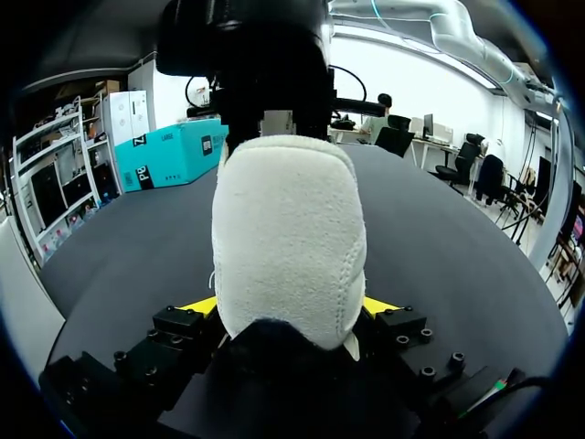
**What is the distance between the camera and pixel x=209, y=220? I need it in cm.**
26.4 cm

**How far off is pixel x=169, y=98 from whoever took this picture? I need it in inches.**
96.9 in

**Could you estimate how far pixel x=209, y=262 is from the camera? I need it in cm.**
18.8 cm

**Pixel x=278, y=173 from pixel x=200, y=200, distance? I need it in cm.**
31.8 cm

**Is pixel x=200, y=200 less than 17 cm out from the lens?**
no

